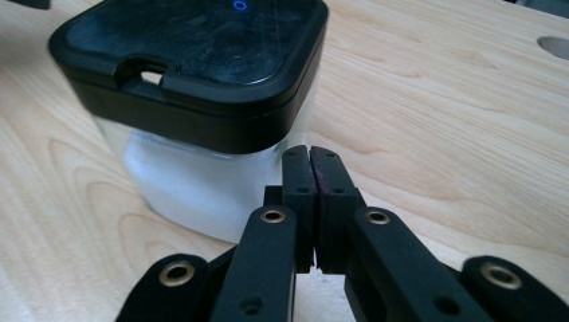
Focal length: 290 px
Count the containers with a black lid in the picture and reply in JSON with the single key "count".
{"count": 1}
Now determine: the jar at pixel (201, 106) or point (396, 208), which is farther from the camera? Reply in plain English.
Of the jar at pixel (201, 106) and point (396, 208), the camera is farther from point (396, 208).
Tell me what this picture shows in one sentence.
A black gripper with its jaws together is in front of a translucent white container with a black lid on a light wood-grain surface.
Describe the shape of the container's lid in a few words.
Square with rounded corners
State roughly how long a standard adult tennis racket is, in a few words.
About 69 cm (27 inches)
